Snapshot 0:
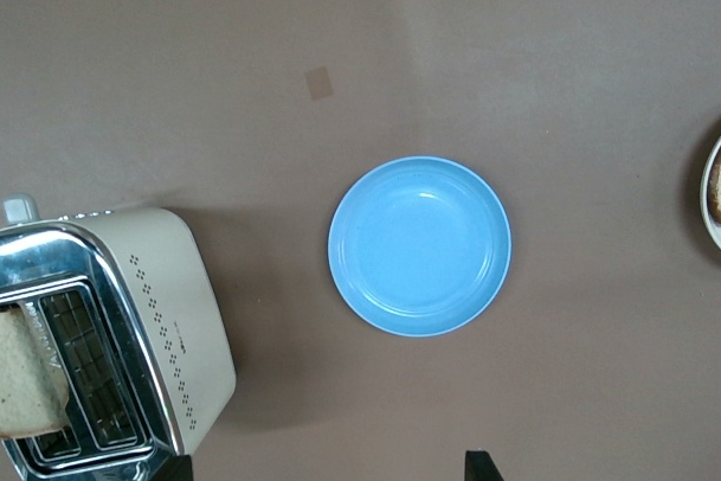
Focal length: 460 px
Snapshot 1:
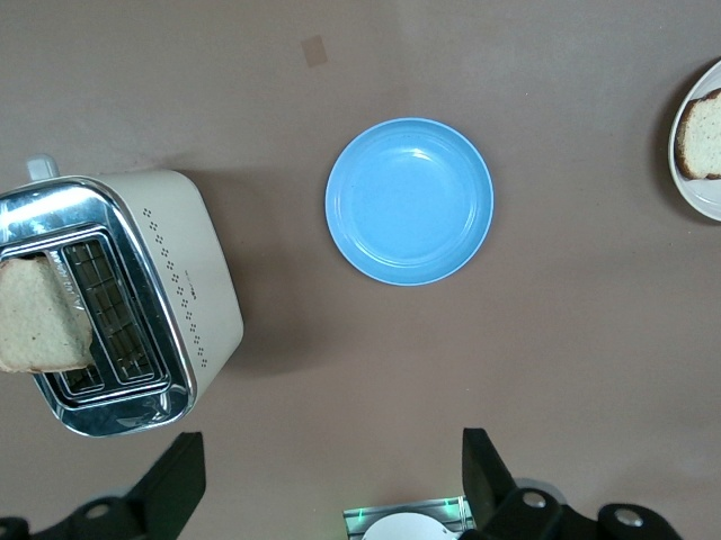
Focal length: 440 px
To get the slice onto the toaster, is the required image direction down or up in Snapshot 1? up
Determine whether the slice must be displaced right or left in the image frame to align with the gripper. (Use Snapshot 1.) right
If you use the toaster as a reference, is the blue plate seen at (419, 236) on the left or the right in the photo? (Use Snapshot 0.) right
